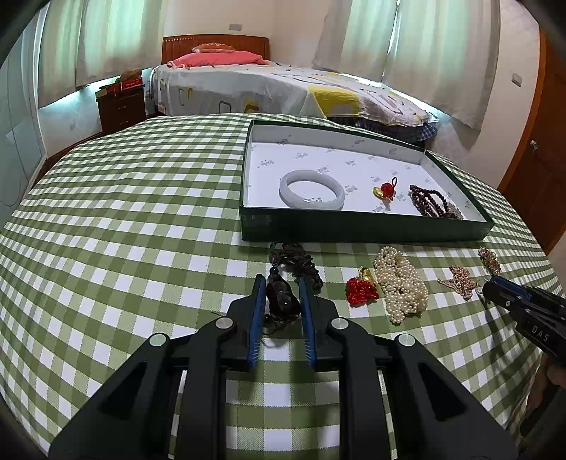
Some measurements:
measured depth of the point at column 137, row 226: 17 cm.
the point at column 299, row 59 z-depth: 195 cm.
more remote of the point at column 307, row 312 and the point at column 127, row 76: The point at column 127, row 76.
